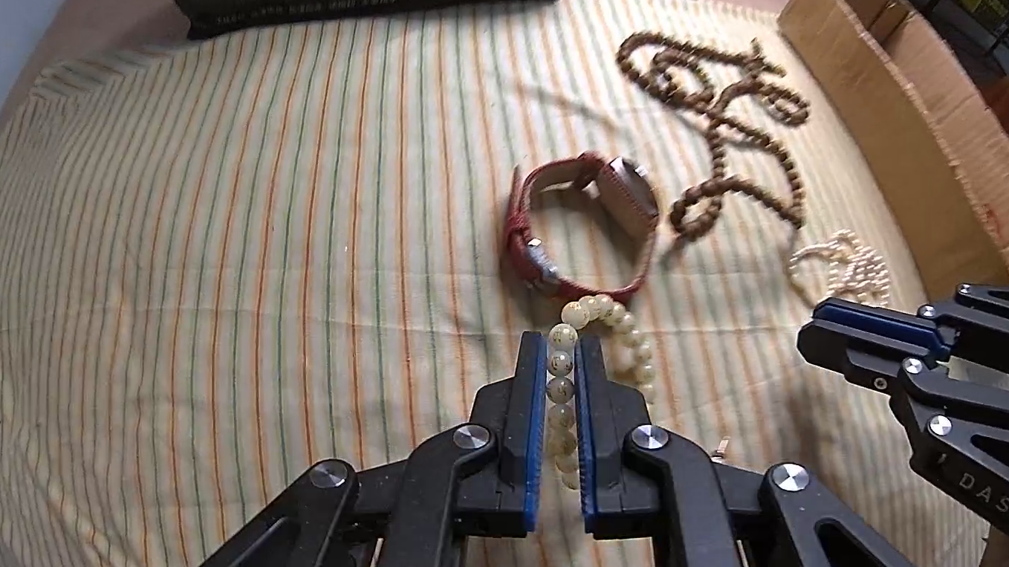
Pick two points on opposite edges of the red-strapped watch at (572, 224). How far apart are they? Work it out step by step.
True size ≈ 5.6 cm
Endpoints: (507, 212), (654, 240)
Size in the image = √((654 - 507)² + (240 - 212)²) = 150 px
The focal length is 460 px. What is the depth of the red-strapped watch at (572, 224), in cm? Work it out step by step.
Depth = focal length × true size / size in the image = 460 × 5.6 / 150 = 17.2 cm
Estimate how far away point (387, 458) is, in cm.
12.9
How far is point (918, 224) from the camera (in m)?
0.213
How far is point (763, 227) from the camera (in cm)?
20.3
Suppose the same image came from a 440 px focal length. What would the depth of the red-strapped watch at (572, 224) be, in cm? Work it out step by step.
Depth = focal length × true size / size in the image = 440 × 5.6 / 150 = 16.4 cm
